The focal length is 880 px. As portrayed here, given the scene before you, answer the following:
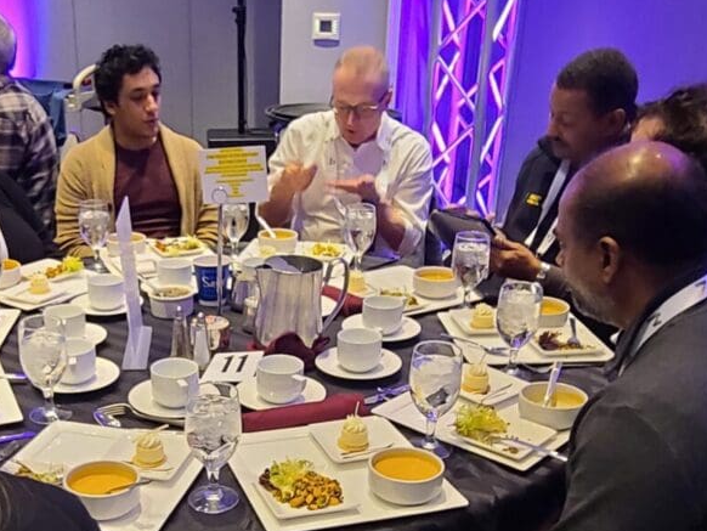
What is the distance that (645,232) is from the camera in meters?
1.65

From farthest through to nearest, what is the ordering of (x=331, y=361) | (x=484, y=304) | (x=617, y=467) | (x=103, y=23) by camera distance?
(x=103, y=23) > (x=484, y=304) > (x=331, y=361) > (x=617, y=467)

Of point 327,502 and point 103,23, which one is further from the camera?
point 103,23

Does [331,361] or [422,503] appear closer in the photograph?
[422,503]

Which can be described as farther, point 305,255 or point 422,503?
point 305,255

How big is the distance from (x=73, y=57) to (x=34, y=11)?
493mm

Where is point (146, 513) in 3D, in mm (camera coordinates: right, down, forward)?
(-357, 427, 1445)

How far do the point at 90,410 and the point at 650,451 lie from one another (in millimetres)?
1094

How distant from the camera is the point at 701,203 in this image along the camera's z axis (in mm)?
1663

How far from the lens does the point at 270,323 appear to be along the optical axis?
2.11 m

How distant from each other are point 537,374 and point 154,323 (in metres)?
0.99

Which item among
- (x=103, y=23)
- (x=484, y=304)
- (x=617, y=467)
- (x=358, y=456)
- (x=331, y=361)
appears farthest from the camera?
(x=103, y=23)

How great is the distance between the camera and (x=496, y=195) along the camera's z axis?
19.4 feet

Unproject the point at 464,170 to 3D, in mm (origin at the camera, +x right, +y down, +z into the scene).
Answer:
(635, -535, 5641)

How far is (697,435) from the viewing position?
4.61 ft

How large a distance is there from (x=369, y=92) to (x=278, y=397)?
1.95 metres

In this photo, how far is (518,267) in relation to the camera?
110 inches

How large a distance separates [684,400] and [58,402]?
122 cm

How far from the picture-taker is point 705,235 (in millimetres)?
1648

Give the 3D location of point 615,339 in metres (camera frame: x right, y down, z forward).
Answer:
(0.72, 0.22, 2.60)

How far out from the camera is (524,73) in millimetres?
5885

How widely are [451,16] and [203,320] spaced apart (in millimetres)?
3696

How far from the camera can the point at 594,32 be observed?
557 cm
